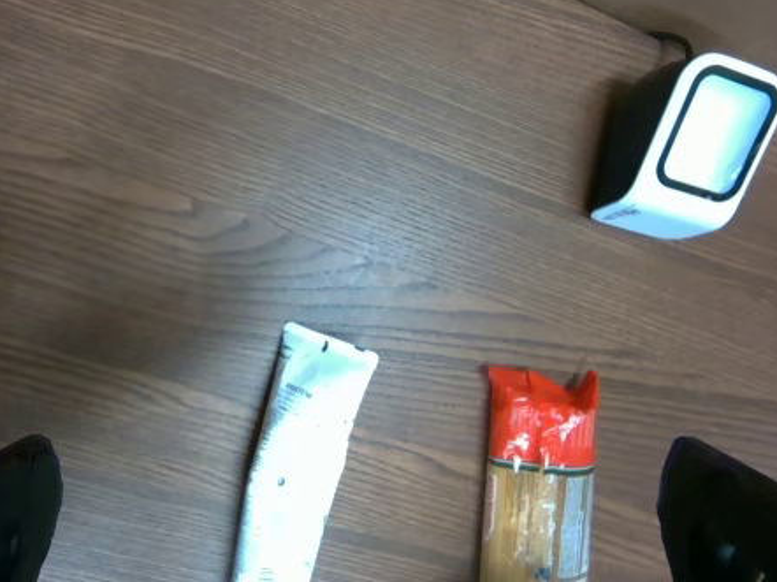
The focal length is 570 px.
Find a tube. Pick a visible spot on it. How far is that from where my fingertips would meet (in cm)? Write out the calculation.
Where the fingertips would meet: pixel (346, 470), depth ~ 9.5 cm
Tube: pixel (322, 373), depth ~ 39.2 cm
Ahead = object depth - fingertip depth = 39.2 - 9.5 = 29.7 cm
Right of the fingertips ~ -1.9 cm
Down from the fingertips ~ 3.9 cm
Total distance = sqrt(ahead**2 + right**2 + down**2) = sqrt(29.7**2 + (-1.9)**2 + 3.9**2) = 30.0 cm
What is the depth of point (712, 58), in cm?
37.6
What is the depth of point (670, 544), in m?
0.082
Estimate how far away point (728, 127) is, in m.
0.392
